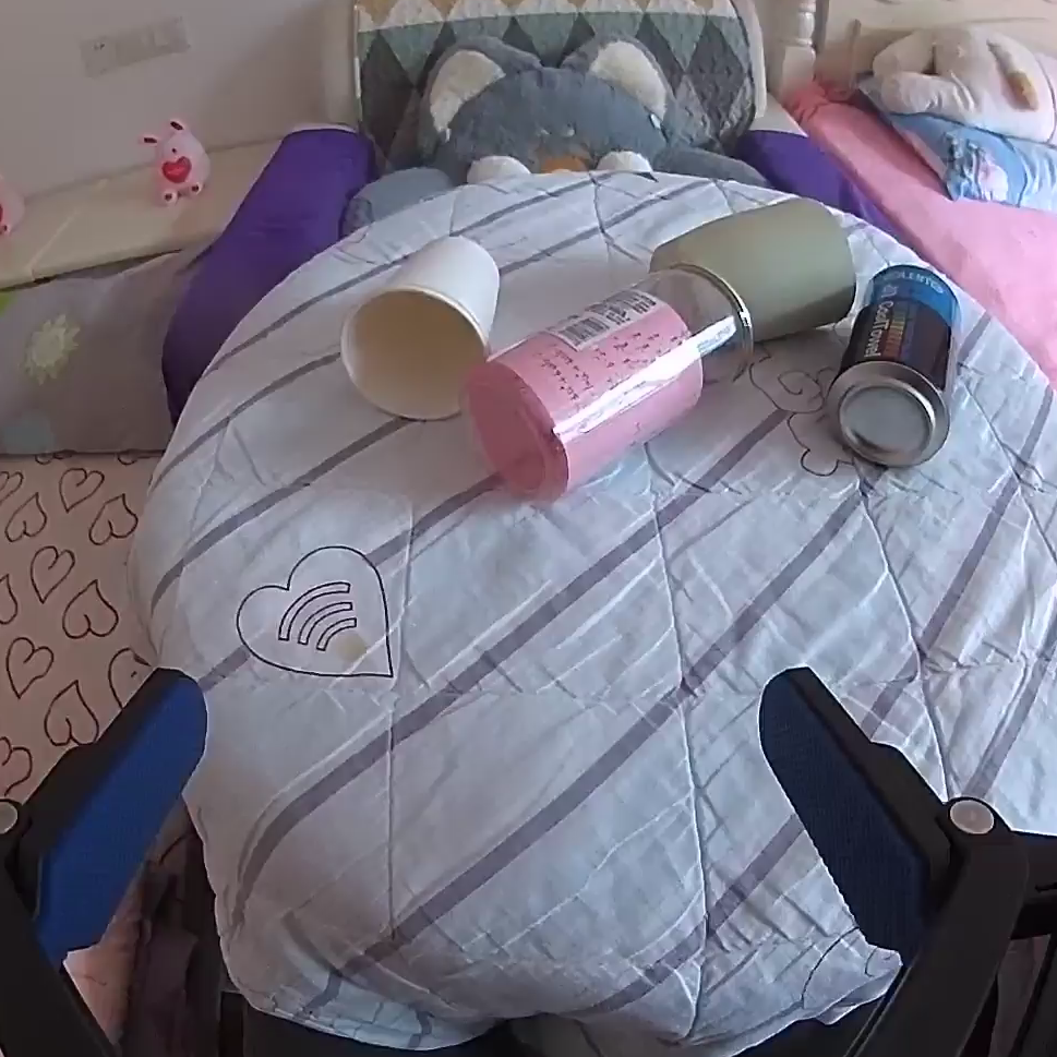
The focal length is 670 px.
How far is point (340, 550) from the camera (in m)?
0.286
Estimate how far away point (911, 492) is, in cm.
28.4
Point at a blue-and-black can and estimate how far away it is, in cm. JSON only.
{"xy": [889, 391], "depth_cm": 26.7}
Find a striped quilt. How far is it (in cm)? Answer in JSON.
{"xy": [483, 790], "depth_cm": 21.7}
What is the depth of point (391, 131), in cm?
99.5
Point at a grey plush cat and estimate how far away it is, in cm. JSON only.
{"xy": [495, 115], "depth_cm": 87.7}
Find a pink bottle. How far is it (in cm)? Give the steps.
Position in the image: (592, 386)
Opposite edges: (578, 316), (647, 439)
Size in the image = sqrt((647 - 578)^2 + (439 - 316)^2) = 141 px
Physical size: about 6.0 cm
Depth = focal length * physical size / size in the image = 670 * 6.0 / 141 = 28.5 cm
